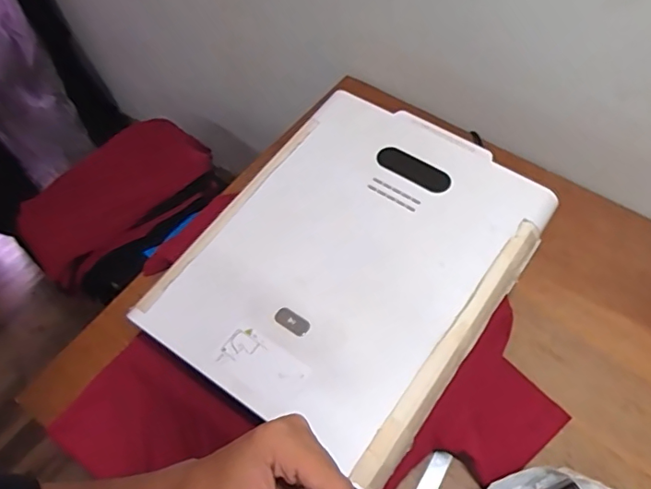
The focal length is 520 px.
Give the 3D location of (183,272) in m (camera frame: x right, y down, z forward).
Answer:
(-0.200, 0.041, 0.732)

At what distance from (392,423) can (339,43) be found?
3.809 feet

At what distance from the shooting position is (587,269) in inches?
35.80

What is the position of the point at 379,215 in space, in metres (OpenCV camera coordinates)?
(0.079, -0.041, 0.758)

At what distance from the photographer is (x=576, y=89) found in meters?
0.910

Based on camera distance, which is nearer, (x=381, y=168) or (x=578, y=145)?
(x=381, y=168)

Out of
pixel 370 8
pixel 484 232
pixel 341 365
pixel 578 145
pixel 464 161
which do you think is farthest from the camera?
pixel 370 8

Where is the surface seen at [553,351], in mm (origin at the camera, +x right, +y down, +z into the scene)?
(372, 174, 818)

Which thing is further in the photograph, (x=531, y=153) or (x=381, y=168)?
(x=531, y=153)

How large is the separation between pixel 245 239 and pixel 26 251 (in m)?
1.456

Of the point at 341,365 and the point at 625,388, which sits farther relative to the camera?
the point at 625,388

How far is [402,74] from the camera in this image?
1.565 m

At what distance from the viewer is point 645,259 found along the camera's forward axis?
35.82 inches

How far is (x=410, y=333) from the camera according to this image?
657 mm

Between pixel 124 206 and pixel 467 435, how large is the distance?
103.4cm

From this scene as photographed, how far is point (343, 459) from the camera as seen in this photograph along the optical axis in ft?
1.911

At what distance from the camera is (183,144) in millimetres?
1379

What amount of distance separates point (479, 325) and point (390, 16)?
3.319 feet

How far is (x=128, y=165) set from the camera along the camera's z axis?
134.6 cm

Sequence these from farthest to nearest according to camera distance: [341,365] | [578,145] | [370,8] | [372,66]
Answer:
[372,66]
[370,8]
[578,145]
[341,365]

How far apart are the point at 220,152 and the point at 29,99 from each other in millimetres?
734

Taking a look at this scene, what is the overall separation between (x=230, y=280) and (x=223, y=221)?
0.342ft

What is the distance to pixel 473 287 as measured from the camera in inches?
26.93
